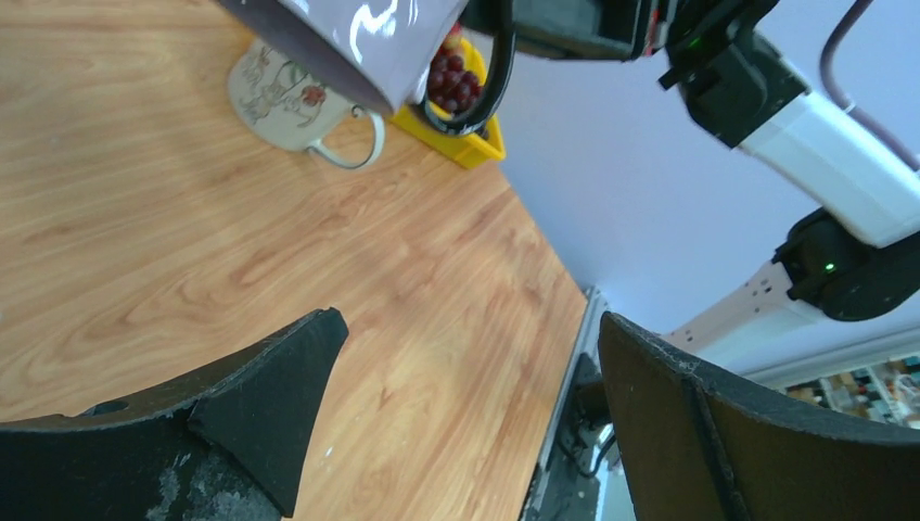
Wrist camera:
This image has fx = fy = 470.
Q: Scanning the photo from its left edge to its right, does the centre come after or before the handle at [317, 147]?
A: after
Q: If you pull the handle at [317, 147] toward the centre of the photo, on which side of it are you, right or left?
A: right
